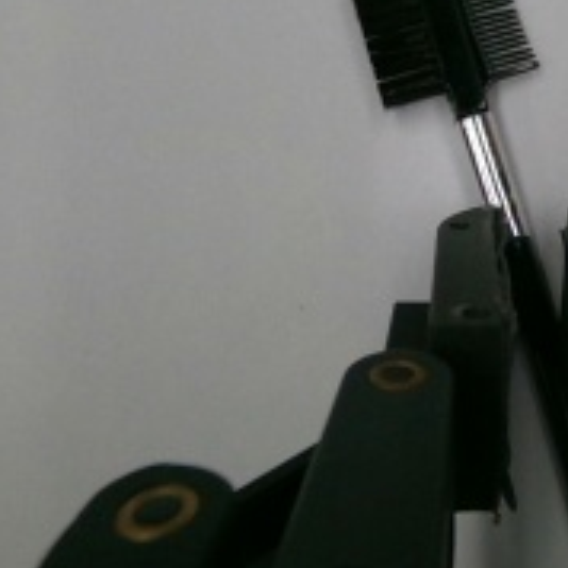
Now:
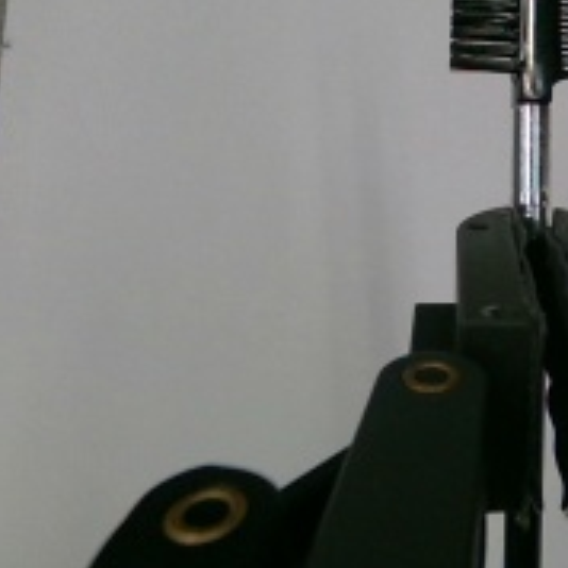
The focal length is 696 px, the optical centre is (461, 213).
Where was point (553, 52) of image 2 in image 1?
moved
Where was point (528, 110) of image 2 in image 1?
moved
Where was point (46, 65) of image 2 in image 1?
out of view
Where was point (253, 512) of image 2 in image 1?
on the gripper
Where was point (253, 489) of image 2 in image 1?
on the gripper
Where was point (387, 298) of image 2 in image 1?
out of view
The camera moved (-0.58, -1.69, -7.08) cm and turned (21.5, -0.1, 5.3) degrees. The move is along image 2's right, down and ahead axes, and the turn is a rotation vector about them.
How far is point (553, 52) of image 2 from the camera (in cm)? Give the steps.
In image 1: it moved, so can't triangulate
Depth by eye ≈ 10.7 cm
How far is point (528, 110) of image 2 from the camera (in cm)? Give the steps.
In image 1: it moved, so can't triangulate
Depth by eye ≈ 10.7 cm
